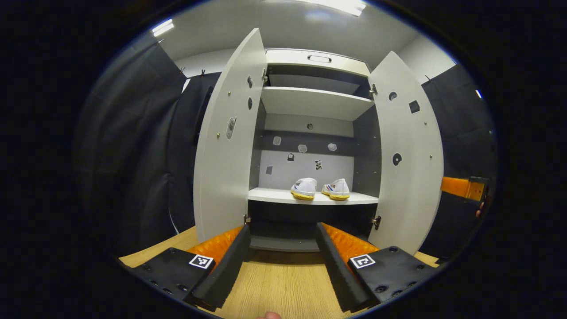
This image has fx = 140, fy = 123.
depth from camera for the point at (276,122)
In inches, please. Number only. 29.0
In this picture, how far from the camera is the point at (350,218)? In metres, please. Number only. 0.645
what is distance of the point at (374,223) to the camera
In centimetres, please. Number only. 40.0
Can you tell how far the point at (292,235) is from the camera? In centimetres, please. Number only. 54.0
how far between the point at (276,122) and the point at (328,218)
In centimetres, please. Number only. 66.5
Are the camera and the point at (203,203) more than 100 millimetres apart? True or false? True
